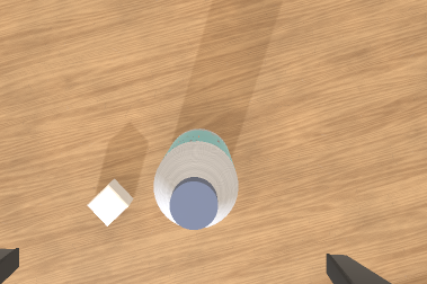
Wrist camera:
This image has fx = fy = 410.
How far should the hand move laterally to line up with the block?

79 mm to the left

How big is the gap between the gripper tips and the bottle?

Approximately 115 mm

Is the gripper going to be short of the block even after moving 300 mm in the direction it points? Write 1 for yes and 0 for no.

0

